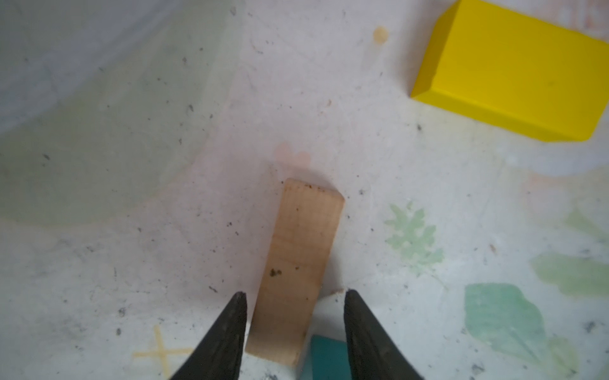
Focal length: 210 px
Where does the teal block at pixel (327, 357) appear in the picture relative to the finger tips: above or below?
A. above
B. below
B
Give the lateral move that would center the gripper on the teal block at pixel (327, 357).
1.5 cm right
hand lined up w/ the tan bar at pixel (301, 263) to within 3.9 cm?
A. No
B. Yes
B
